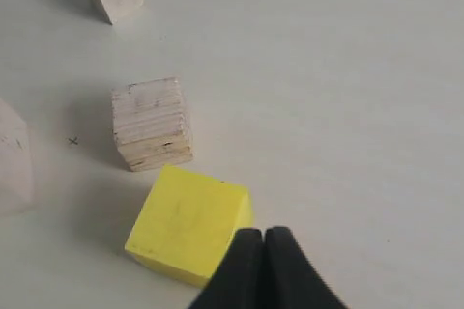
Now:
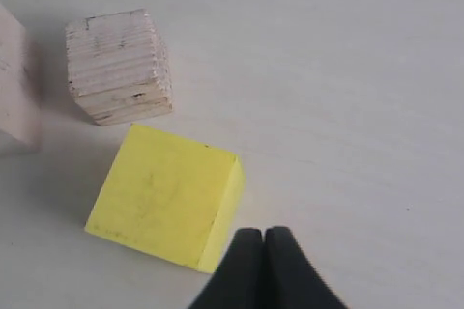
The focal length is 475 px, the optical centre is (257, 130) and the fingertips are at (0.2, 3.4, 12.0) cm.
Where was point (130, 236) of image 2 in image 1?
[161, 252]
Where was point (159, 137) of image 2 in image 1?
[185, 174]
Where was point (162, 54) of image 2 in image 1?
[186, 113]
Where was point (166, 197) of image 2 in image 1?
[190, 222]
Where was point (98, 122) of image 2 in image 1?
[132, 168]
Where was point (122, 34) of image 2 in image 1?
[157, 96]
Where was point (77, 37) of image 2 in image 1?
[121, 99]
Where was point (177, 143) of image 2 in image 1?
[199, 178]
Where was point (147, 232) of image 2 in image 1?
[175, 249]
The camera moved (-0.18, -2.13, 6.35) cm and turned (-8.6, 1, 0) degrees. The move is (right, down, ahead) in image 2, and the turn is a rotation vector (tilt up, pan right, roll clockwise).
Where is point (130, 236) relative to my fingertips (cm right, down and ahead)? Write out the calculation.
In image 1: (161, 252)
Lens distortion: small
With the camera's turn undone = (161, 252) rotated by (8.6, -1, 0) degrees = (155, 179)
Disparity in y = 179 - 236 = -57 px
Pixels from centre = 179 - 130 = 49 px
Depth = (focal length * move down - pixels from centre * move ahead) / disparity = (475 * (-2.13) - 49 * 6.35) / (-57) = (-1011.75 - 311.15) / (-57) = -1322.9 / (-57) = 23.2 cm
Right of the camera = (x - centre x) * depth / focal length = (130 - 257) * 23.2 / 475 = -6.2 cm
Down from the camera = (y - centre y) * depth / focal length = (236 - 130) * 23.2 / 475 = 5.2 cm
Offset = (right, down, depth) - fingertips = (-6.2, 5.2, 23.2) - (0.2, 3.4, 12.0) = (-6.4, 1.8, 11.2) cm
Between the fingers? no
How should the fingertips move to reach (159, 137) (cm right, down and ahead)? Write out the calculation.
In image 1: (185, 174)
Lens distortion: small
With the camera's turn undone = (185, 174) rotated by (8.6, -1, 0) degrees = (177, 103)
Disparity in y = 103 - 137 = -34 px
Pixels from centre = 103 - 130 = -27 px
Depth = (focal length * move down - pixels from centre * move ahead) / disparity = (475 * (-2.13) - (-27) * 6.35) / (-34) = (-1011.75 - (-171.45)) / (-34) = -840.3 / (-34) = 24.7 cm
Right of the camera = (x - centre x) * depth / focal length = (159 - 257) * 24.7 / 475 = -5.1 cm
Down from the camera = (y - centre y) * depth / focal length = (137 - 130) * 24.7 / 475 = 0.4 cm
Offset = (right, down, depth) - fingertips = (-5.1, 0.4, 24.7) - (0.2, 3.4, 12.0) = (-5.3, -3.0, 12.7) cm
Between the fingers? no
